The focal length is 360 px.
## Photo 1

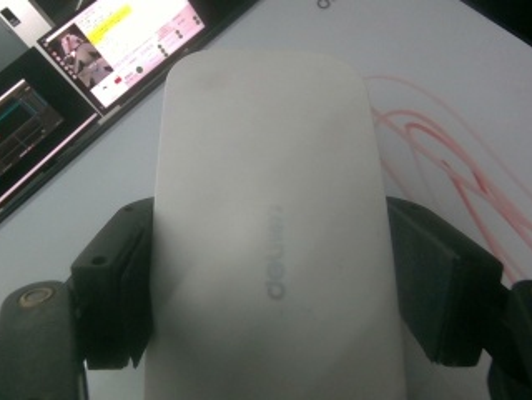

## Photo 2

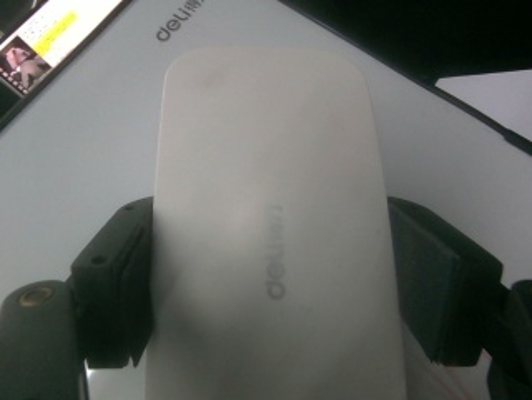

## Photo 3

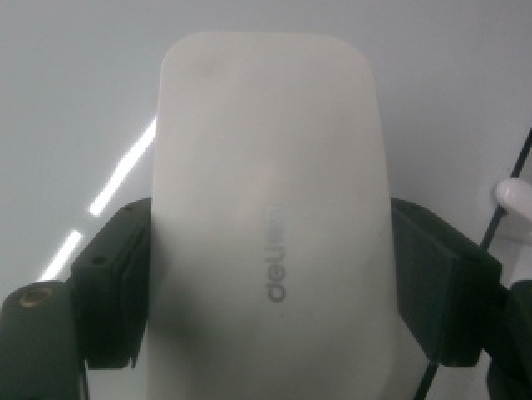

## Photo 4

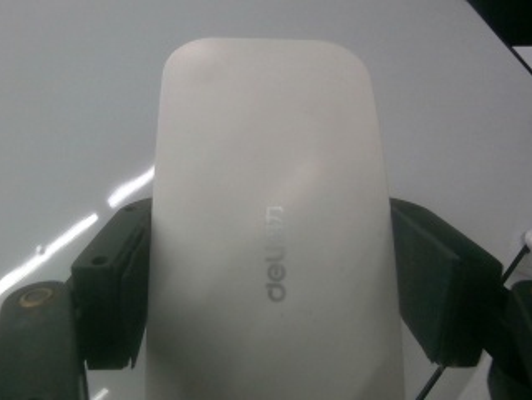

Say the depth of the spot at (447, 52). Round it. 24 cm
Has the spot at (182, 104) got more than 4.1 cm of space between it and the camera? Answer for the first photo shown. yes
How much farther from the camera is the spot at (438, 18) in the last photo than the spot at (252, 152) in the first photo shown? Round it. 15 cm
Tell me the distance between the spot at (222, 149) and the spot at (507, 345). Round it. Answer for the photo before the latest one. 7 cm
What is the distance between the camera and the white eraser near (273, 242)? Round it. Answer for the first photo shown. 9 cm
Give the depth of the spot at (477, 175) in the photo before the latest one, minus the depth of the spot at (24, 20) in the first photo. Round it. -298 cm
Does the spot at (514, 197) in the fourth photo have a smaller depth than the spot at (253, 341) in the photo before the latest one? no
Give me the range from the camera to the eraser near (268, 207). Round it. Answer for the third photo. 9 cm
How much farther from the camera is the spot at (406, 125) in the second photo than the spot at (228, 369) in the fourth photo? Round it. 6 cm
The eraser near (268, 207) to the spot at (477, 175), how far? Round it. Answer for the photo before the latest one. 10 cm
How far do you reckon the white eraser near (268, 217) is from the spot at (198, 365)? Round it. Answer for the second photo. 4 cm
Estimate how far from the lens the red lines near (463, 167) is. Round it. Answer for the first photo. 13 cm
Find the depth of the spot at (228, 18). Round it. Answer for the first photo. 14 cm
